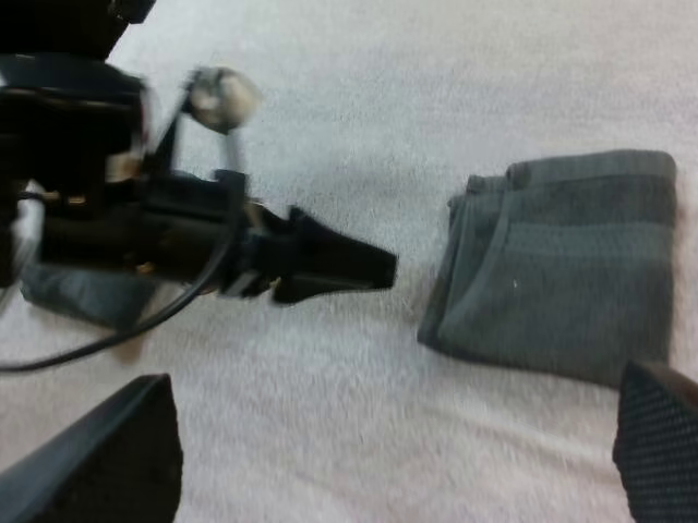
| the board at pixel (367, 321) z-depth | not visible |
